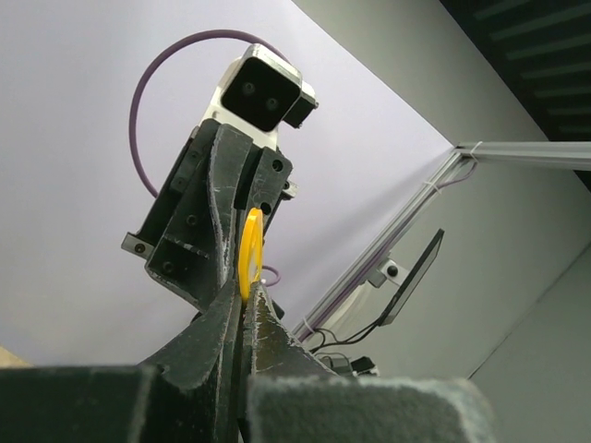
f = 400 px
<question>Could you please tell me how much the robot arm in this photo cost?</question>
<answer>I'm sorry, but the photo doesn't show what the robot arm cost.</answer>
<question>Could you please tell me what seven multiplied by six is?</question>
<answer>Seven multiplied by six is forty-two.</answer>
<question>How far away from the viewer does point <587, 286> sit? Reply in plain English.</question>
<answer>2873 mm from the camera.</answer>
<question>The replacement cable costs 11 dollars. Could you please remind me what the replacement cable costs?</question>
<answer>11 dollars.</answer>
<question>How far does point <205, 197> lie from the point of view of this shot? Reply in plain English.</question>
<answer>235 mm or so.</answer>
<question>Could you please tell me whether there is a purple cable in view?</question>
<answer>Yes, there is.</answer>
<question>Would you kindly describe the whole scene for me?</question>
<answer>Dark gripper fingers reach up from the bottom of the view, and a thin, rounded yellow object is near their tips. Beyond them is another black gripper with a white and black unit attached, in front of pale walls. A metal rail with cables and a flat dark panel can be seen to the right.</answer>
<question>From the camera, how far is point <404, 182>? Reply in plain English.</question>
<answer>The depth is 887 mm.</answer>
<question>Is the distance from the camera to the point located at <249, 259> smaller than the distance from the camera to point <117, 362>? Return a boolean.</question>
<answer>true</answer>
